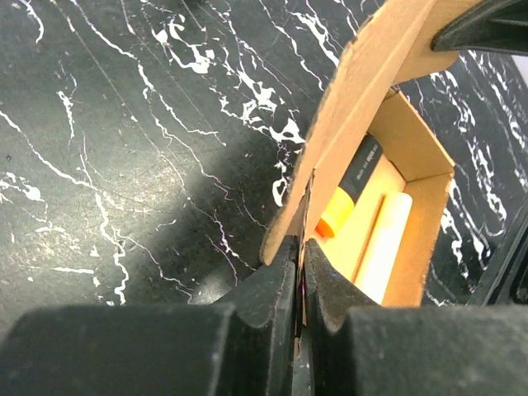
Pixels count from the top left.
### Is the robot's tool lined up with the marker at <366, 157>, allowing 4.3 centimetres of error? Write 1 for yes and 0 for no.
0

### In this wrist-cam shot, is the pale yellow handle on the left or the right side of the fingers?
right

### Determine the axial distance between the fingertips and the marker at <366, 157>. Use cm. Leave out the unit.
13.8

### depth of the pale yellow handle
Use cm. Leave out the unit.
29.6

